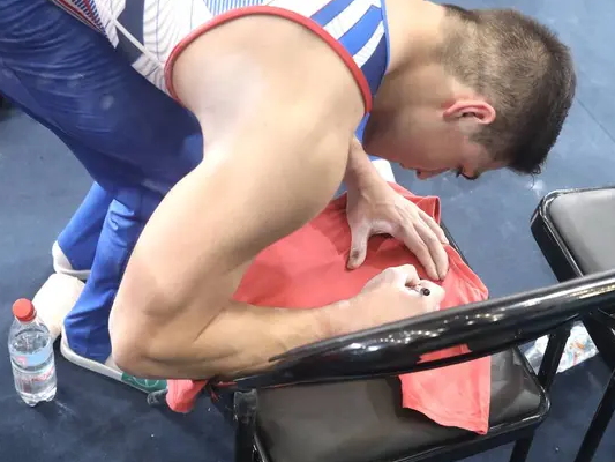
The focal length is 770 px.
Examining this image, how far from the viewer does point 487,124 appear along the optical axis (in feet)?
3.28

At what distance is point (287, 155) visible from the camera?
29.7 inches

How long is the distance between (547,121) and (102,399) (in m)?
1.01

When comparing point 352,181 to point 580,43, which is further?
point 580,43

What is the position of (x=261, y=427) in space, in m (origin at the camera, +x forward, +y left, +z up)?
(1.01, 0.06, -0.26)

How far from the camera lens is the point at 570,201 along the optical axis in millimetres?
1279

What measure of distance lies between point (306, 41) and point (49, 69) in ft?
1.33

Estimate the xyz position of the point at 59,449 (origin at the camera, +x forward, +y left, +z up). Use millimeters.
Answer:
(1458, 466, -411)

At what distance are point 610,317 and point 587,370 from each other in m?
0.82

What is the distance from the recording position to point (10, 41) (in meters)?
0.99

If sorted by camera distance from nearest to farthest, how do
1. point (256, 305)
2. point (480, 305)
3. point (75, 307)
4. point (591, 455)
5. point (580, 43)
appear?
point (480, 305) < point (256, 305) < point (591, 455) < point (75, 307) < point (580, 43)

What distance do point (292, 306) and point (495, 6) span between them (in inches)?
74.1

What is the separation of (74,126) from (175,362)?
414 millimetres

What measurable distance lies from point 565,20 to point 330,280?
1.91 meters

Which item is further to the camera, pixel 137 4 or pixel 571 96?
pixel 571 96

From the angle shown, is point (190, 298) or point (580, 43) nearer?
point (190, 298)

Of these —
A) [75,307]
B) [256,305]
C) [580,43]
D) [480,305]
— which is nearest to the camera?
[480,305]

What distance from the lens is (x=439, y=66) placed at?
977mm

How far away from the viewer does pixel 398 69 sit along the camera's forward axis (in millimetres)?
976

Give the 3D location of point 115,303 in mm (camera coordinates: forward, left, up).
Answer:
(850, 210, -79)

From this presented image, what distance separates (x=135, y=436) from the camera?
4.90 feet

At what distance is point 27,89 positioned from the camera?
1.06 m

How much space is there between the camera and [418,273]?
3.66 feet
